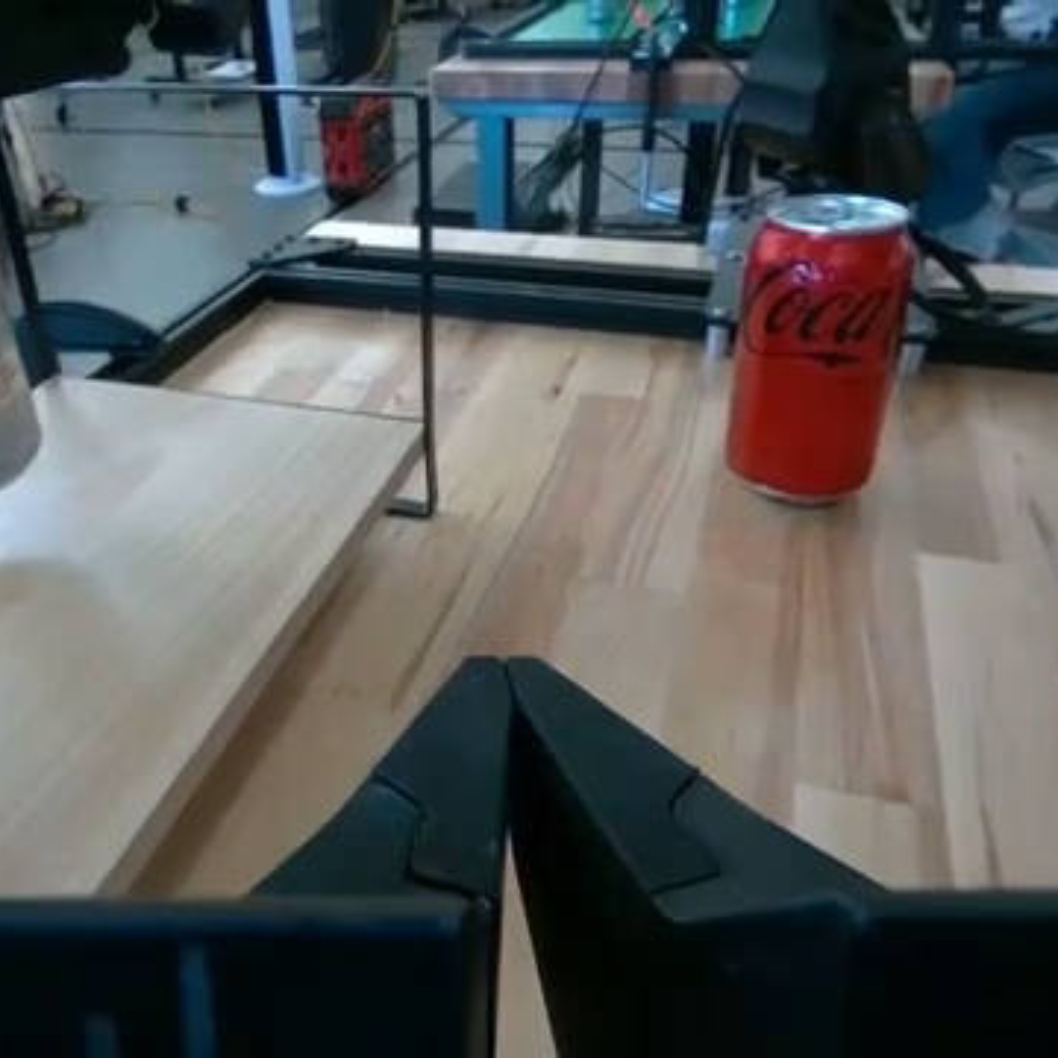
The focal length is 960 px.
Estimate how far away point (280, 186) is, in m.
4.193
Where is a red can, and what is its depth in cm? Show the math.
Location: (830, 254)
Edges: (799, 502), (838, 196)
Apparent span = √((838 - 799)² + (502 - 196)²) = 308 px
Physical span ≈ 12.8 cm
Distance from the camera = focal length × physical span / apparent span = 960 × 12.8 / 308 = 39.9 cm
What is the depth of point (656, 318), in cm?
59.3
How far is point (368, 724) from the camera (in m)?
0.328
